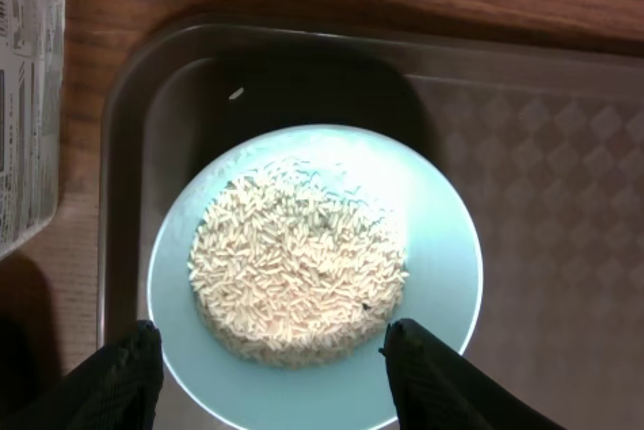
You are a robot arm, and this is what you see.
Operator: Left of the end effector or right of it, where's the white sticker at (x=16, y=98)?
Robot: Left, as far as I can tell.
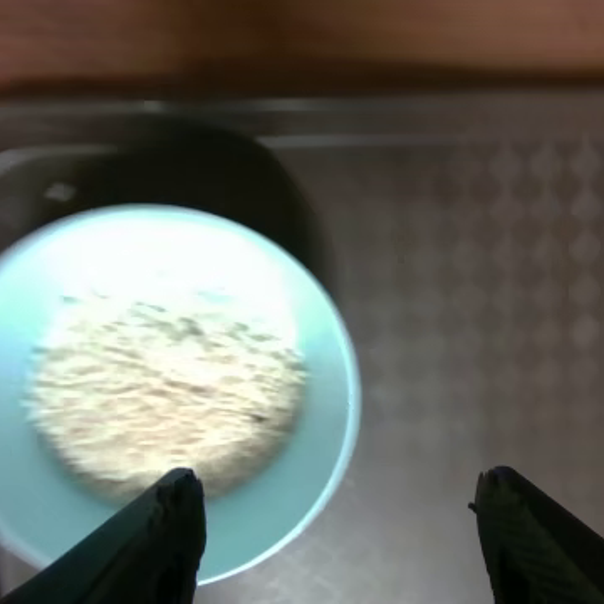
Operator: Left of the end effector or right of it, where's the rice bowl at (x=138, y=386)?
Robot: Left, as far as I can tell.
